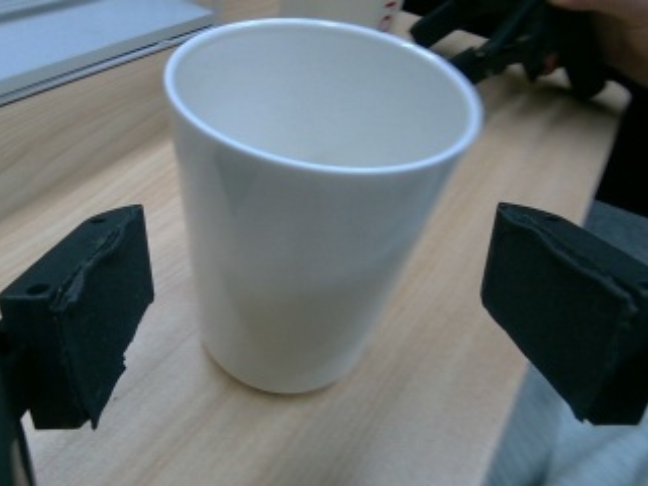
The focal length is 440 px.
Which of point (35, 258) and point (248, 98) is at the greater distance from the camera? It's point (35, 258).
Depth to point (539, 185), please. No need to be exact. About 0.27 m.
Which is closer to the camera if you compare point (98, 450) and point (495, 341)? I'd say point (98, 450).
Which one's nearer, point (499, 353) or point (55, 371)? Point (55, 371), I think.
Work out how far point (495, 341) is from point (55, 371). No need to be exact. approx 0.17 m
